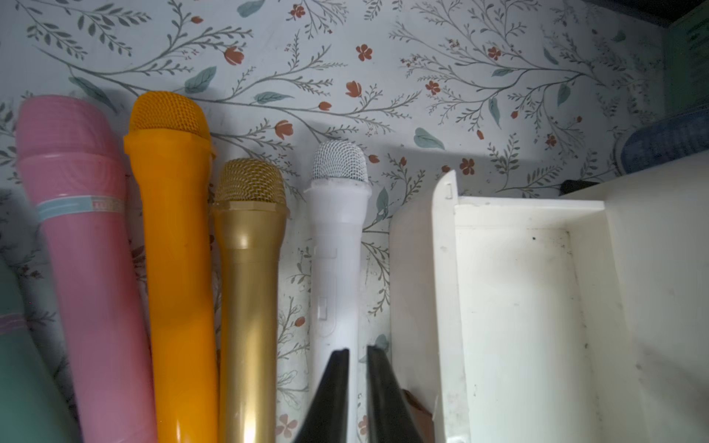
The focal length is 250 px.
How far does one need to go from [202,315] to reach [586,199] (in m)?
0.269

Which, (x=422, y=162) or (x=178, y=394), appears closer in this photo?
(x=178, y=394)

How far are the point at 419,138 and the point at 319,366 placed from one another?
196mm

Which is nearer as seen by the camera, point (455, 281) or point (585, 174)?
point (455, 281)

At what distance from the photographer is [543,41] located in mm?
286

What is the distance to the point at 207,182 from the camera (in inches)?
6.80

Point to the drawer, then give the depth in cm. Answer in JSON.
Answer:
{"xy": [445, 268], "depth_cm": 13.3}

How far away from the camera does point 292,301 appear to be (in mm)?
190

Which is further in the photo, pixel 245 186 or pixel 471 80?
pixel 471 80

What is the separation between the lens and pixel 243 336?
0.490ft

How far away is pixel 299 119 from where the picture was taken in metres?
0.215

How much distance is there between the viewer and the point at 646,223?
141 mm

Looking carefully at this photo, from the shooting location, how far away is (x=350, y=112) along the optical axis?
8.86 inches

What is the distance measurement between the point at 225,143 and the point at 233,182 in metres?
0.066

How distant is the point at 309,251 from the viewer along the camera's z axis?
19.9cm

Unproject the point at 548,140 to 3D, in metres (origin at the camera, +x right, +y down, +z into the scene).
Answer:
(0.206, -0.081, 0.262)

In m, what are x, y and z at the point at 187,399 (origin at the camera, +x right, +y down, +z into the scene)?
(-0.097, 0.097, 0.144)

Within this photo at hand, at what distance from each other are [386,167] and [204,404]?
203 millimetres

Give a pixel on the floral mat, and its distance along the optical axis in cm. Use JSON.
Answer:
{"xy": [421, 77], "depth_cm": 24.6}
